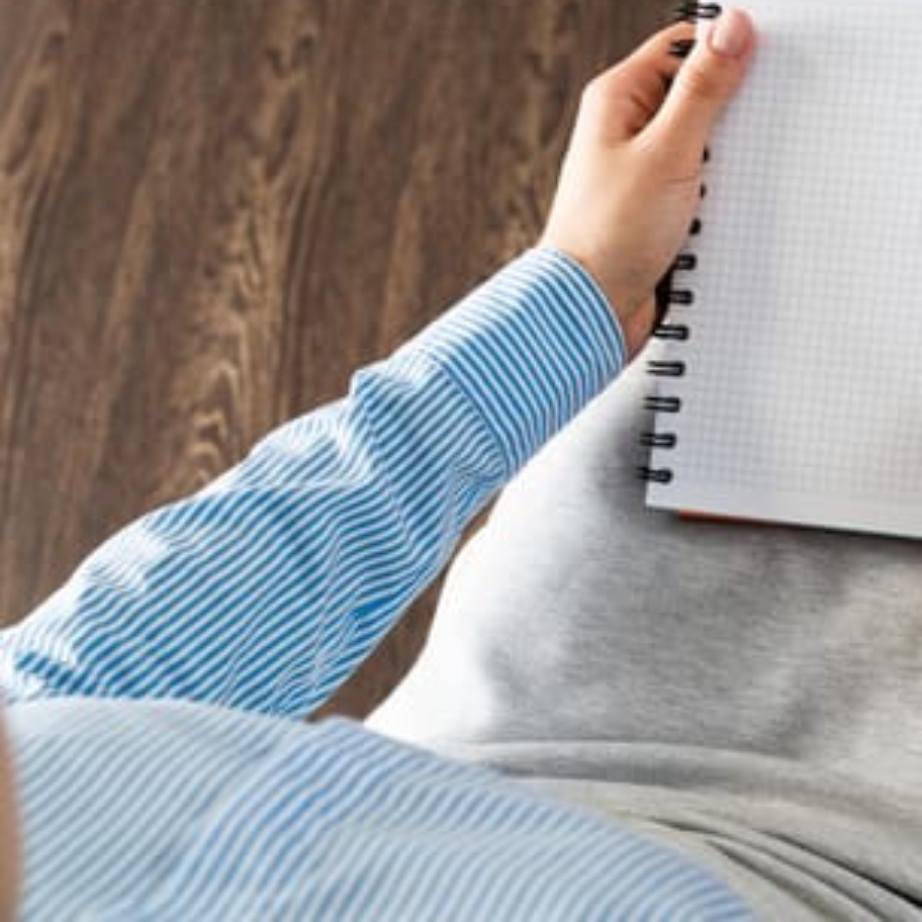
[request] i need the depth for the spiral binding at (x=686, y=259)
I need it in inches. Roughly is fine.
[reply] 36 inches
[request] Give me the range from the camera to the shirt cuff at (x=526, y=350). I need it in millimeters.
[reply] 880 millimeters
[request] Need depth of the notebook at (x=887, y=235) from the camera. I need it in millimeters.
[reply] 897 millimeters
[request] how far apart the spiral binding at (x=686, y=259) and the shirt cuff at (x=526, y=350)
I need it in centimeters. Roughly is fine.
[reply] 7 centimeters
